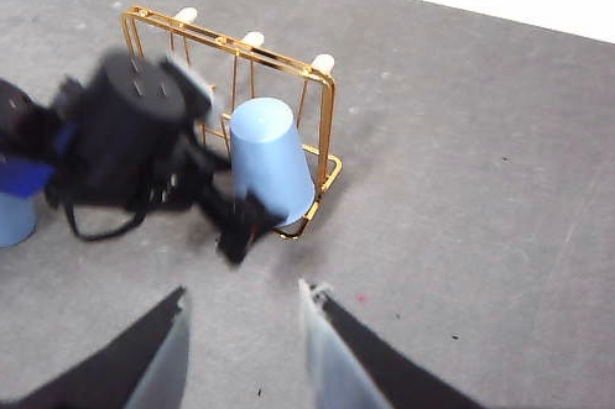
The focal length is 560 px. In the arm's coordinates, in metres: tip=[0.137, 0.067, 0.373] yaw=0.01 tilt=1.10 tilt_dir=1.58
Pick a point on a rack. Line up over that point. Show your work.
Rack: at (220, 40)
Where the gripper would land: below the picture
Gap right in the picture ≈ -0.028 m
Gap up in the picture ≈ 0.375 m
Picture right, in the arm's axes = (cos(yaw), sin(yaw)) = (cos(0.01), sin(0.01)) = (1.000, 0.010)
Picture up, in the arm's axes = (-sin(yaw), cos(yaw)) = (-0.010, 1.000)
Move = gap right * picture right + gap up * picture up = -0.028 * (1.000, 0.010) + 0.375 * (-0.010, 1.000) = (-0.032, 0.375) m
Goal = tip + move = (0.137, 0.067) + (-0.032, 0.375) = (0.105, 0.442) m
Length of the move = sqrt((-0.032)^2 + 0.375^2) = 0.376 m
Lined up before moving (within 0.02 m)? 0.376 >= 0.02, so no
